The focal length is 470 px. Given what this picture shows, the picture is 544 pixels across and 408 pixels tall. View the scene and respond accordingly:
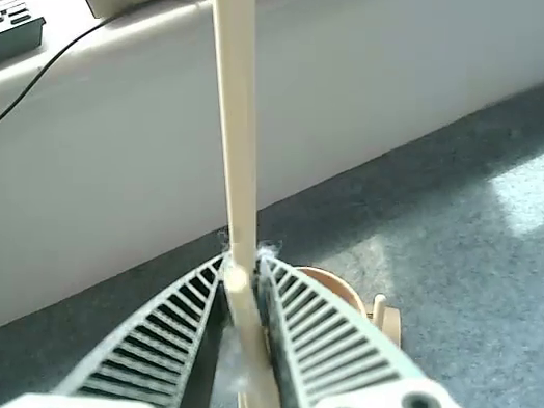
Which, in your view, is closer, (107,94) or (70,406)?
(70,406)

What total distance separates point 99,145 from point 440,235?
1.135 ft

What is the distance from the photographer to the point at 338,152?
0.551 m

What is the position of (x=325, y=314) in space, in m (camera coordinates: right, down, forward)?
(0.012, 0.025, 0.106)

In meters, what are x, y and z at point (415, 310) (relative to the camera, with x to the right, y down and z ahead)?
(0.132, 0.098, 0.437)

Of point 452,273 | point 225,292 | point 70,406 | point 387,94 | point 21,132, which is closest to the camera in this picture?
point 70,406

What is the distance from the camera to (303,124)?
0.499 metres

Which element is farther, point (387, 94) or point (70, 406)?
point (387, 94)

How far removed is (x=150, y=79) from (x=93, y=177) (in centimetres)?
10.9

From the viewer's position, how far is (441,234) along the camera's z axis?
0.489 m

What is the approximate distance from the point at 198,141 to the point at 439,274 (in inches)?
10.50

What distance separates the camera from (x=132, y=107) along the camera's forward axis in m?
0.398

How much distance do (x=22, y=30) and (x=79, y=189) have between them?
0.489ft

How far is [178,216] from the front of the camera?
1.675 feet

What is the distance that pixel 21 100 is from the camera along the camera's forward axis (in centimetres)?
34.6

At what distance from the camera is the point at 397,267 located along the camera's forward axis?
0.472m

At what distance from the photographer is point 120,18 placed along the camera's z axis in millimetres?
357
